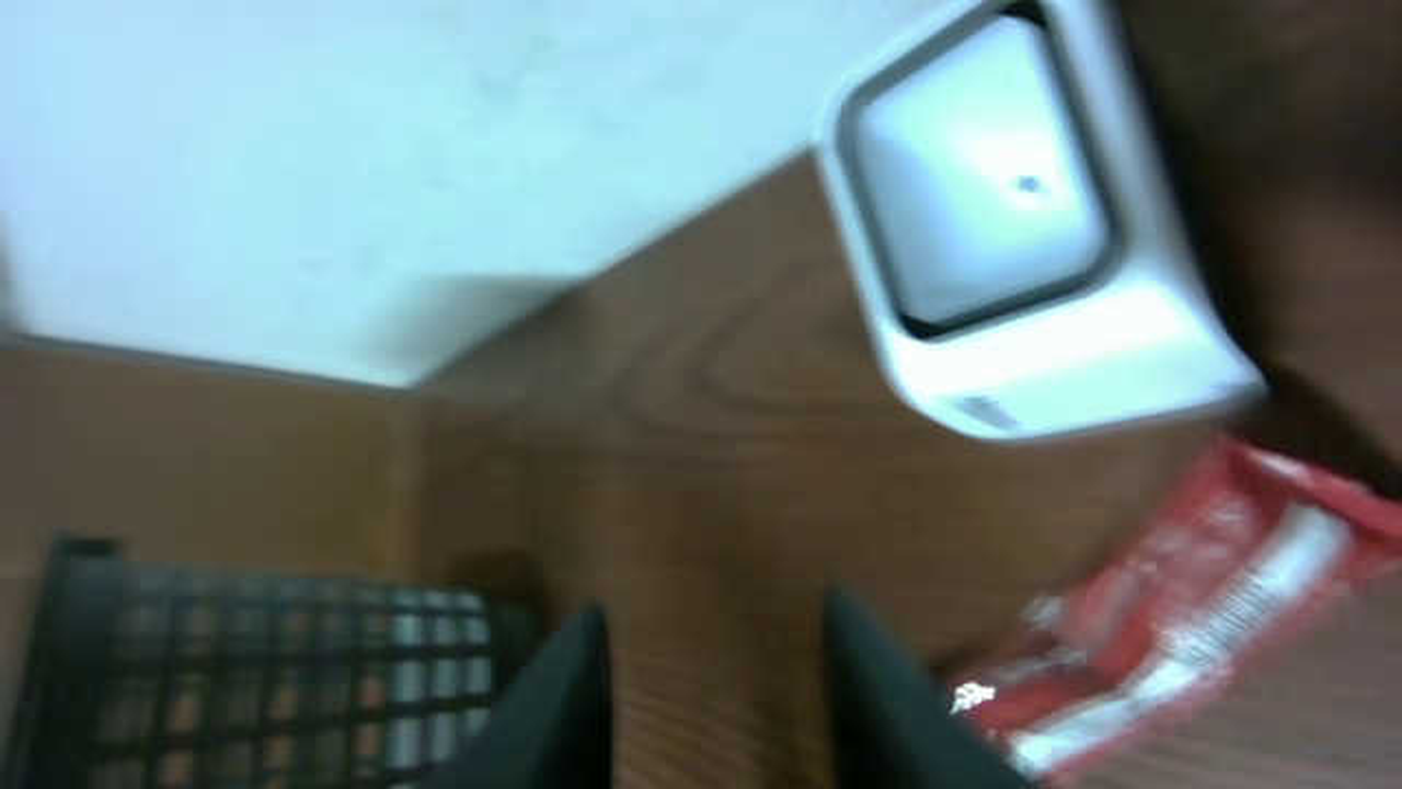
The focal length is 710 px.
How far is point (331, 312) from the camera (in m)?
0.614
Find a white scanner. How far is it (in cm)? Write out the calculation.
Position in the image: (1048, 332)
Endpoints: (862, 295), (1162, 172)
Size in the image = sqrt((1162 - 862)^2 + (295 - 172)^2) = 324 px
True size ≈ 8.6 cm
Depth = focal length * true size / size in the image = 710 * 8.6 / 324 = 18.8 cm
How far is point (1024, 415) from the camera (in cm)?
22.6
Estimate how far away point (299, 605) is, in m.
0.415
